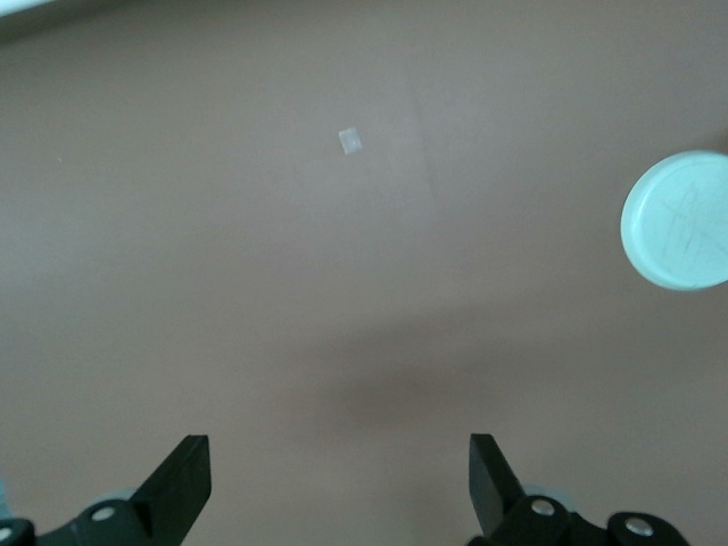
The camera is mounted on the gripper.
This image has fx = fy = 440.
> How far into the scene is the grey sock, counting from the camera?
Grey sock not found
